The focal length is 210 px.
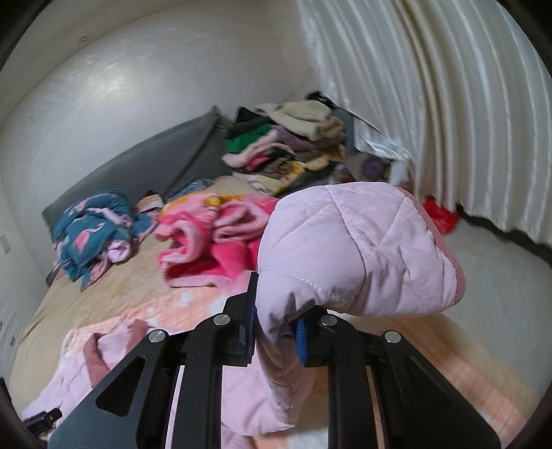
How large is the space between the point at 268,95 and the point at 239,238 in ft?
6.368

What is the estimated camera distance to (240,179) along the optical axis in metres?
1.605

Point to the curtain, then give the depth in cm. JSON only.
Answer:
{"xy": [431, 86], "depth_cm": 70.3}

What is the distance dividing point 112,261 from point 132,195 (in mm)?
942

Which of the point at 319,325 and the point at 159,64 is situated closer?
the point at 319,325

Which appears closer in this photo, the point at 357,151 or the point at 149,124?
the point at 357,151

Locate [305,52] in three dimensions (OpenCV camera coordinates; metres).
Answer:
(0.281, -1.607, 1.454)

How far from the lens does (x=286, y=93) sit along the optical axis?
1973 mm

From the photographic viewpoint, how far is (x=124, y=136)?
154.9cm

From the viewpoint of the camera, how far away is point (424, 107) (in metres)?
0.794

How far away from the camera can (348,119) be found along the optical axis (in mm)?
1392

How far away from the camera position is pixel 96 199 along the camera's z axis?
41.65 inches

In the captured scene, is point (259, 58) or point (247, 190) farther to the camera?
point (259, 58)

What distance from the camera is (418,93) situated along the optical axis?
79.2 cm

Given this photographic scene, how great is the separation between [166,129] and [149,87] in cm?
51.7

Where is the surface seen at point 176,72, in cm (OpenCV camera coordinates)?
(-97.9, -154.0, 153.4)

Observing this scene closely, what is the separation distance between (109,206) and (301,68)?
2.076 meters

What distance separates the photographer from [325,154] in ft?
4.897
